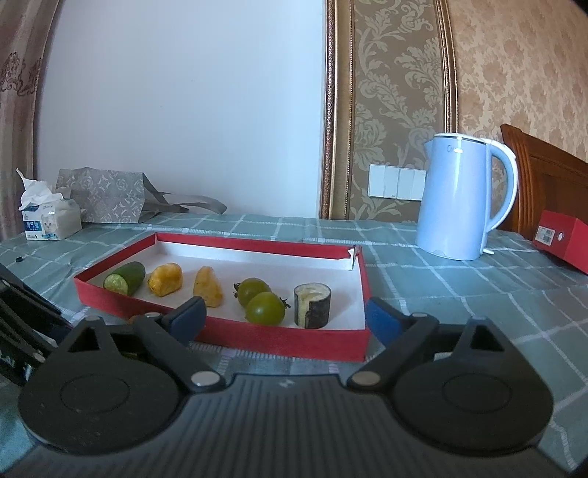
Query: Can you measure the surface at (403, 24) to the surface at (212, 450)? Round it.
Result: 95 centimeters
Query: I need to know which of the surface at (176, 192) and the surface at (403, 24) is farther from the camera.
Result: the surface at (176, 192)
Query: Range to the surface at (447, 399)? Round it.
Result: 4 centimeters
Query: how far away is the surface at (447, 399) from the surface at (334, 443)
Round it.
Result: 3 centimeters
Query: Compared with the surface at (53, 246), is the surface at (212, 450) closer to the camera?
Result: yep
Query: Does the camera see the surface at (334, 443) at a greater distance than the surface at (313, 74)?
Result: nope
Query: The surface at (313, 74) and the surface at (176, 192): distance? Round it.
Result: 58 centimeters
